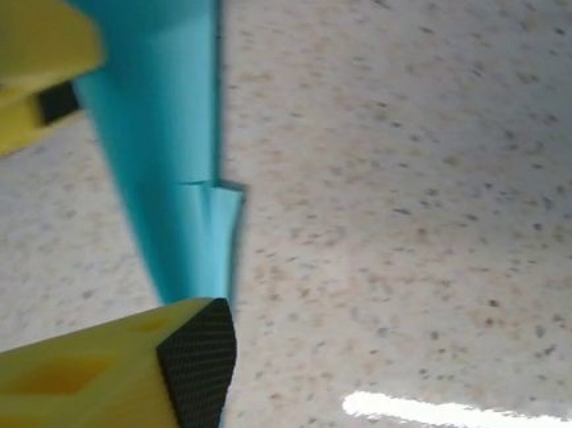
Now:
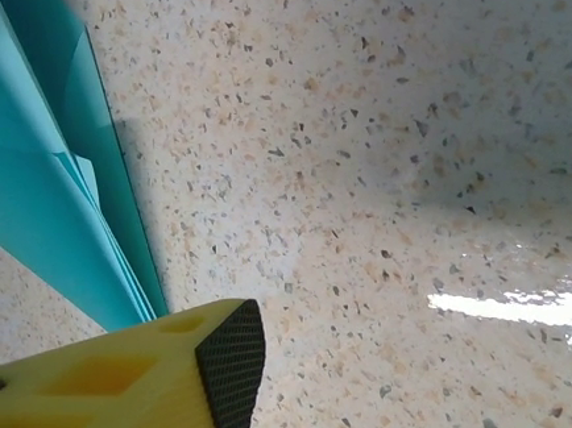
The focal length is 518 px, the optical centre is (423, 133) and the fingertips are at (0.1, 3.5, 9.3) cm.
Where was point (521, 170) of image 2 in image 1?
out of view
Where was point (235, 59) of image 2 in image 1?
[379, 132]
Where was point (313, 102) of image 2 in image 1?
[449, 173]
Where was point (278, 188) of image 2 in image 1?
[396, 242]
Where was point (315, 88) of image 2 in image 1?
[454, 163]
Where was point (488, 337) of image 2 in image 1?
out of view
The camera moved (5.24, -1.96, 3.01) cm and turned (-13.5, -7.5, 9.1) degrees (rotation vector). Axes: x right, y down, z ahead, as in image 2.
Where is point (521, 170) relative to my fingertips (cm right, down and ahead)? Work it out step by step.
Match in image 1: out of view, so can't triangulate
Depth by eye ≈ 9.5 cm
Right of the camera = (x - centre x) * depth / focal length = (521 - 423) * 9.5 / 518 = 1.8 cm
Down from the camera = (y - centre y) * depth / focal length = (170 - 133) * 9.5 / 518 = 0.7 cm
Offset = (right, down, depth) - fingertips = (1.8, 0.7, 9.5) - (0.1, 3.5, 9.3) = (1.7, -2.8, 0.2) cm
If I closed now, would that point be between the fingertips? no
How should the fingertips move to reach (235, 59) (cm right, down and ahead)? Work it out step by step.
Match in image 1: (379, 132)
Lens distortion: small
Without the rotation = (379, 132) rotated by (13.5, 7.5, -9.1) degrees = (437, 10)
Disparity in x = 437 - 235 = 202 px
Pixels from centre = 437 - 423 = 14 px
Depth = (focal length * move right - pixels from centre * move ahead) / disparity = (518 * 5.24 - 14 * 3.01) / 202 = (2714.32 - 42.14) / 202 = 2672.18 / 202 = 13.2 cm
Right of the camera = (x - centre x) * depth / focal length = (235 - 423) * 13.2 / 518 = -4.8 cm
Down from the camera = (y - centre y) * depth / focal length = (59 - 133) * 13.2 / 518 = -1.9 cm
Offset = (right, down, depth) - fingertips = (-4.8, -1.9, 13.2) - (0.1, 3.5, 9.3) = (-4.9, -5.4, 3.9) cm
If I closed now, would that point be between the fingertips? no
